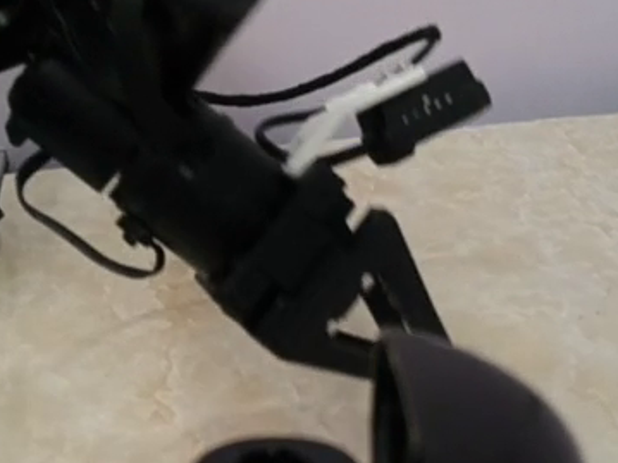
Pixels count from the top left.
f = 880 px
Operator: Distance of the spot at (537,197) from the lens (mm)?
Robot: 679 mm
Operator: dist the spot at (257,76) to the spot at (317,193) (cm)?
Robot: 49.1 cm
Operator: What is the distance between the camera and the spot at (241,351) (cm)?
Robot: 51.8 cm
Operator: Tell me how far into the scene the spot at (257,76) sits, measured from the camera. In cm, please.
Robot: 78.9 cm
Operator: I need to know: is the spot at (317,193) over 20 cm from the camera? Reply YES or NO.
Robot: YES
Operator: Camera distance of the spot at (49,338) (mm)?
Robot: 531 mm
